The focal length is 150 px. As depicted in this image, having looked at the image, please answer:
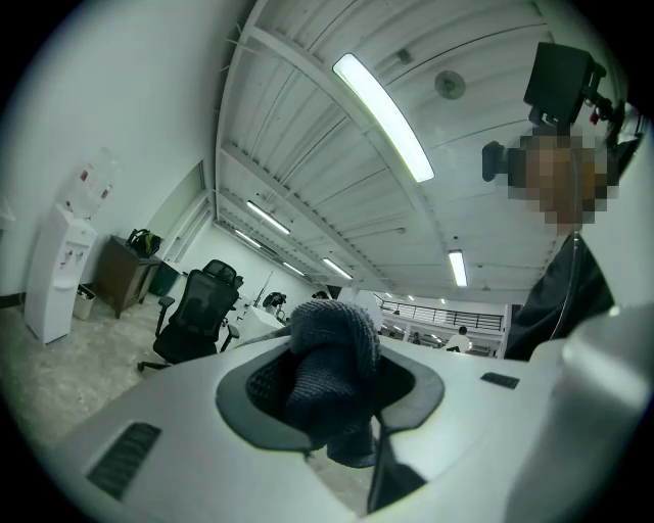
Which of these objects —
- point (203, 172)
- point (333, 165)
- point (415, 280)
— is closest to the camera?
point (333, 165)

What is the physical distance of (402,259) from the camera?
130.69 inches

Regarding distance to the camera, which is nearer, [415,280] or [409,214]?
[409,214]

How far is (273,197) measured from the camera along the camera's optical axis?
322.5 centimetres

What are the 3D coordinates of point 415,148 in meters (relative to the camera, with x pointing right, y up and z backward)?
(0.719, 0.918, -1.008)

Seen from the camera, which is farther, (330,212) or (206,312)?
(330,212)

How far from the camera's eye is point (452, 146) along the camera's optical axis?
3.546 feet

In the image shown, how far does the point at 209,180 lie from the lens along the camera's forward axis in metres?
2.986

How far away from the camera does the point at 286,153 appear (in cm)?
203.5

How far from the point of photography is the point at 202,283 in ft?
4.156

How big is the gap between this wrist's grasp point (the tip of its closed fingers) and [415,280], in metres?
4.474

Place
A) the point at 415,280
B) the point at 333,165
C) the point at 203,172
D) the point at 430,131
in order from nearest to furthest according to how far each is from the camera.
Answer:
the point at 430,131 < the point at 333,165 < the point at 203,172 < the point at 415,280

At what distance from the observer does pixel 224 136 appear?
6.028ft

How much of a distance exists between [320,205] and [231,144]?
201.8cm

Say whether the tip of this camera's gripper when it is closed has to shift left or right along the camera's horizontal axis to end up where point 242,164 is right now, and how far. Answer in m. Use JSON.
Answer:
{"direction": "left", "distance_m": 1.499}

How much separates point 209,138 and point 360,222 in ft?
10.011

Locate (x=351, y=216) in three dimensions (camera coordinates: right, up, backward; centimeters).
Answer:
(42.7, 81.6, -277.6)

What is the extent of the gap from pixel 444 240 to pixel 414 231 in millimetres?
535

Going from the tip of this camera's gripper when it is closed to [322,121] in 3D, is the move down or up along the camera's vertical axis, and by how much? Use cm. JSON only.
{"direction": "up", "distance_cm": 165.2}

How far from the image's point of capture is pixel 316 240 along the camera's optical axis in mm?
4288

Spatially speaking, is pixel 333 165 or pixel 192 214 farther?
pixel 192 214

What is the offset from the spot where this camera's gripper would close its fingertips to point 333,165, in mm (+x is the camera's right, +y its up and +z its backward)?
(73, 1370, -1854)

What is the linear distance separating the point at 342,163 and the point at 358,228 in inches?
54.28

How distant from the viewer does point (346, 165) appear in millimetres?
1881

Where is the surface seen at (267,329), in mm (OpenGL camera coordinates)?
(-1231, -1413, -2871)

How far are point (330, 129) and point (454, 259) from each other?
2512mm

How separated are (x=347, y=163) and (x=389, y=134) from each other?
91.5 cm
